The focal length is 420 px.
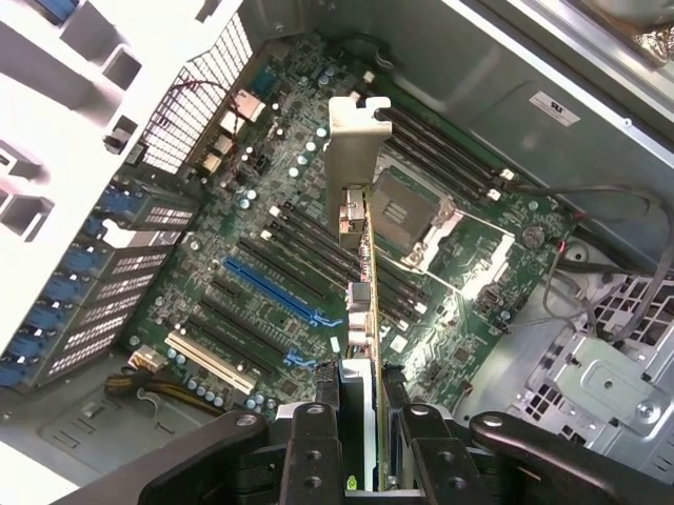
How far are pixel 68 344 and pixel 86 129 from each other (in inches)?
8.00

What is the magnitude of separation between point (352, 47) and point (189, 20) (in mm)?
162

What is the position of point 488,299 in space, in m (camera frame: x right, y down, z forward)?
(0.134, 0.037, 0.365)

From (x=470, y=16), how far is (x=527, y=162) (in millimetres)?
168

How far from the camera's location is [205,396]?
0.361m

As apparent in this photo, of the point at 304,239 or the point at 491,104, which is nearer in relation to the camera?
the point at 491,104

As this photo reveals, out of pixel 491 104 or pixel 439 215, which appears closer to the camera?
pixel 491 104

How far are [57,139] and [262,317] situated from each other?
24.4cm

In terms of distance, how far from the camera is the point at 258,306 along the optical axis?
0.365 metres

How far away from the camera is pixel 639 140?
8.66 inches

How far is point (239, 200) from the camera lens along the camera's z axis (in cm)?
35.9

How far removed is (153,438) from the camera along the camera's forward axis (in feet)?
0.967

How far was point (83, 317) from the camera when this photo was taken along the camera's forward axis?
267 millimetres

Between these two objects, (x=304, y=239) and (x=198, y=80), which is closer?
(x=198, y=80)

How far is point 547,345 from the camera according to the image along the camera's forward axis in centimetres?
39.1

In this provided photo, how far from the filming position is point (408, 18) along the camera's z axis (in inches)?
10.34

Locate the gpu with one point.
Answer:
[363,305]

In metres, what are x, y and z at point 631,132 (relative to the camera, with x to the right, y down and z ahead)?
(0.158, -0.067, 0.219)
